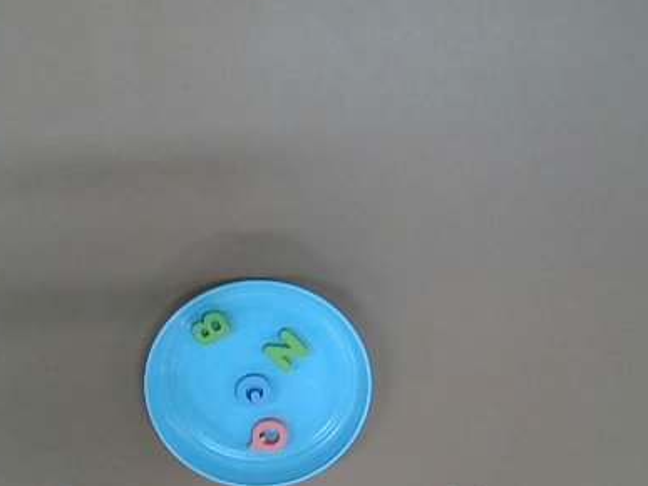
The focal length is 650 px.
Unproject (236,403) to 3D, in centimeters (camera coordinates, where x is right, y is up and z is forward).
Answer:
(-7.9, -14.5, 57.8)

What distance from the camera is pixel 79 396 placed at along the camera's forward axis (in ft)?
1.88

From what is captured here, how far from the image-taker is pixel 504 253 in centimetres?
57.2

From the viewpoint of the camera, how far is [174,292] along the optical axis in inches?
22.02

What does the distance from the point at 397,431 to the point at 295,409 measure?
0.10m

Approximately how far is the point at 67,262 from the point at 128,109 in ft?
0.46

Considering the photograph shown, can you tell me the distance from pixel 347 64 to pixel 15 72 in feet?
0.87

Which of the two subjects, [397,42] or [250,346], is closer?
[397,42]

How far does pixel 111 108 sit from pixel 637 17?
1.416 feet

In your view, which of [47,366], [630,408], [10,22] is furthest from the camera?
[630,408]

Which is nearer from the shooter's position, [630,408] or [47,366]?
[47,366]

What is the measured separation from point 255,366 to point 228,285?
8.5 cm

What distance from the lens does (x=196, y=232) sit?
1.803 ft

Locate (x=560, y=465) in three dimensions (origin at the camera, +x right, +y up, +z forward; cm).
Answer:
(22.7, -21.4, 62.0)

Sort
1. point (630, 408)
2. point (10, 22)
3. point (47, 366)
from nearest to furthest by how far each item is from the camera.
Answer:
point (10, 22) < point (47, 366) < point (630, 408)

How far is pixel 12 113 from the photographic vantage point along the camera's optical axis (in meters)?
0.52

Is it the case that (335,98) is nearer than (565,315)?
Yes

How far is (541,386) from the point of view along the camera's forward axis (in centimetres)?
60.1

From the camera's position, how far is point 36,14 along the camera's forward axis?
0.50 m

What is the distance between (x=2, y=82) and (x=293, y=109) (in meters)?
0.23

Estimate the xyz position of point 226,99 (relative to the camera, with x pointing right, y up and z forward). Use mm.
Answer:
(-79, 116, 528)

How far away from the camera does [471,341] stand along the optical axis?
587mm

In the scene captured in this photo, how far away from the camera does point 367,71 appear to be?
0.53 metres
